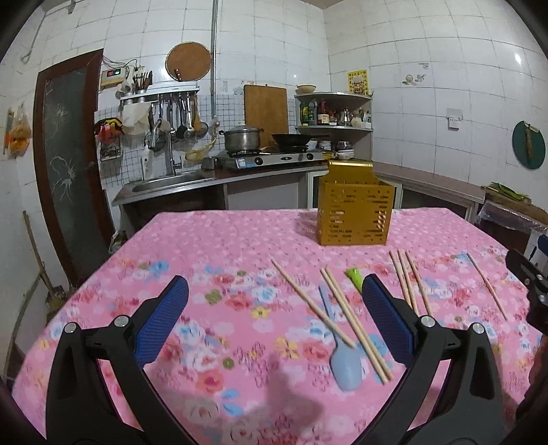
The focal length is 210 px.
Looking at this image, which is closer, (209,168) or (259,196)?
(259,196)

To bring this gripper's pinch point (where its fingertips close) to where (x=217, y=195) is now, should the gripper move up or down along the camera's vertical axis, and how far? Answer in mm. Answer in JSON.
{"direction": "up", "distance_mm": 167}

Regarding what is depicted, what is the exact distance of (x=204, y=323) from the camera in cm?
23.9

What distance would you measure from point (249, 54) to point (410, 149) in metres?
1.630

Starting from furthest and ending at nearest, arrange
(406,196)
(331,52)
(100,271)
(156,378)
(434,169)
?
(331,52)
(434,169)
(406,196)
(100,271)
(156,378)

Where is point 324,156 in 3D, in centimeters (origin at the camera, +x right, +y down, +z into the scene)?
(42.9, -52.0, 168.9)

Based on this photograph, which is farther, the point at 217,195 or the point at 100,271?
the point at 217,195

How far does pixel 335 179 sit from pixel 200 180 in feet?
2.687

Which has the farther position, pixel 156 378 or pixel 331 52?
pixel 331 52

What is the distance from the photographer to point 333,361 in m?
0.181

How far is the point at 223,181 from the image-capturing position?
109.9 centimetres

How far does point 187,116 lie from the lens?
131.3 cm

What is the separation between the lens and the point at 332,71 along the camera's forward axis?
6.257 feet

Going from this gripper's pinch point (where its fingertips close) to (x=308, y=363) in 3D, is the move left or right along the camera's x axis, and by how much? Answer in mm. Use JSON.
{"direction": "right", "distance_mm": 37}

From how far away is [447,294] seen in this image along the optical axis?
24.8 cm

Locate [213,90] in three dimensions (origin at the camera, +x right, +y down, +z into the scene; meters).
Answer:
(-0.469, -1.001, 1.400)

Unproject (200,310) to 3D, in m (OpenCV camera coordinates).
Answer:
(-0.101, 0.127, 0.261)

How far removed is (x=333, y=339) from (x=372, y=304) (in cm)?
15.9

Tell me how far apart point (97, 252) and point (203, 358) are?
59.57 inches

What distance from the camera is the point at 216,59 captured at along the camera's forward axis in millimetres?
1320

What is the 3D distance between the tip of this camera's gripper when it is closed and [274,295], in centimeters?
18.1

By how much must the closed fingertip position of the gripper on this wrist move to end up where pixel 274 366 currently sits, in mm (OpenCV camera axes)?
(1, 123, 55)

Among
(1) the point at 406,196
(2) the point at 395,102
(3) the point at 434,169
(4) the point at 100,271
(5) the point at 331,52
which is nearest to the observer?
(4) the point at 100,271

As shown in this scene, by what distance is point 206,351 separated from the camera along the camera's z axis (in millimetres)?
200

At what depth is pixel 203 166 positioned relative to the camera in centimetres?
154.4

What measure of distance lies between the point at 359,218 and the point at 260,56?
1.840 metres

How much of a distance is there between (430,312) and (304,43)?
245.7 centimetres
